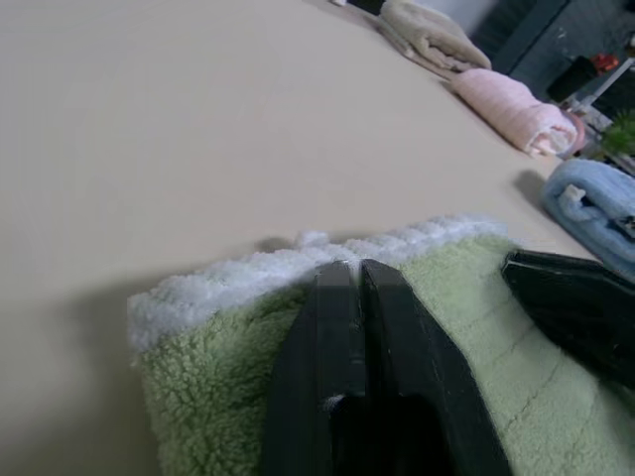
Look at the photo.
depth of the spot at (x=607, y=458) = 111mm.
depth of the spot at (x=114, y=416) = 67mm.
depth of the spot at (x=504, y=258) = 156mm.
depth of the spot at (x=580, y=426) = 115mm.
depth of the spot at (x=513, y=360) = 121mm.
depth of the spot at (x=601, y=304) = 133mm.
